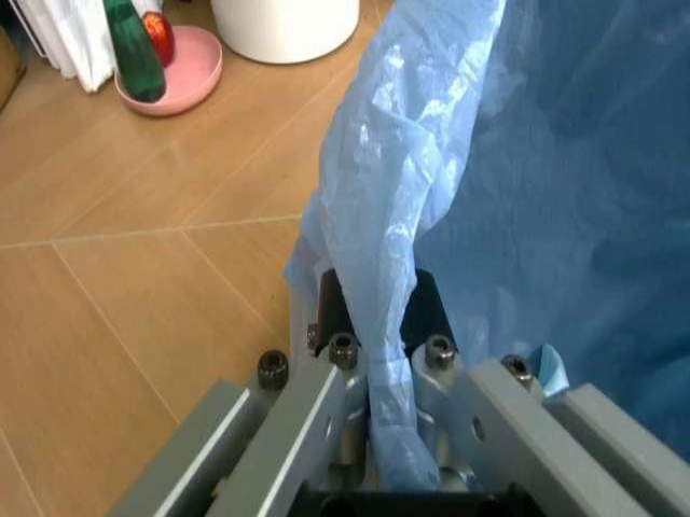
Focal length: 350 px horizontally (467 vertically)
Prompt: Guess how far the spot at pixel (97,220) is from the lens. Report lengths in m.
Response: 0.552 meters

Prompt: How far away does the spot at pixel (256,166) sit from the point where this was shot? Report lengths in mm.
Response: 606 millimeters

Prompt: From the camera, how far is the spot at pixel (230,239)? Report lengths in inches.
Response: 21.1 inches

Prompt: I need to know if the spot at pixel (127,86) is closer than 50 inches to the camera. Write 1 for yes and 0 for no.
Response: 1

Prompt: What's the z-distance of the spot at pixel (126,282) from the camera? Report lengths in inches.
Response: 19.7 inches

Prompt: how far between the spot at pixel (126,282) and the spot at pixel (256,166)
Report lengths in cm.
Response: 24.3 centimeters

